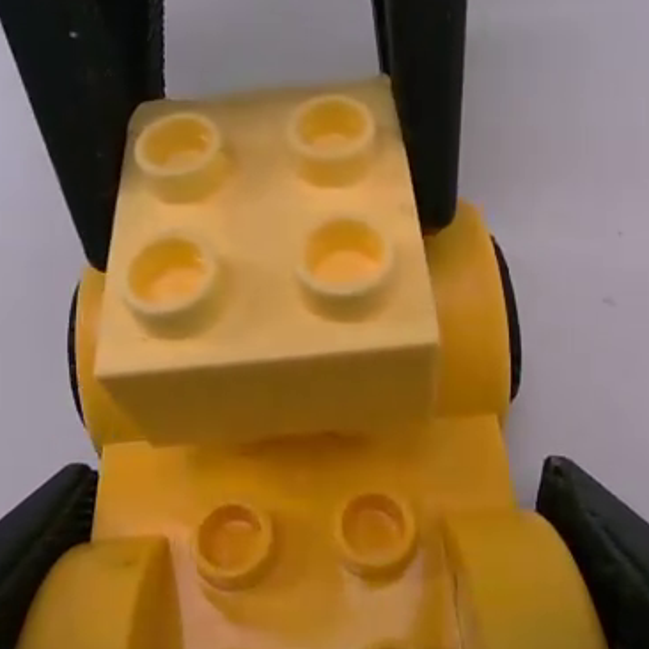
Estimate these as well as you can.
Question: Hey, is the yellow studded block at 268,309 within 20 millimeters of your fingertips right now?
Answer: Nope

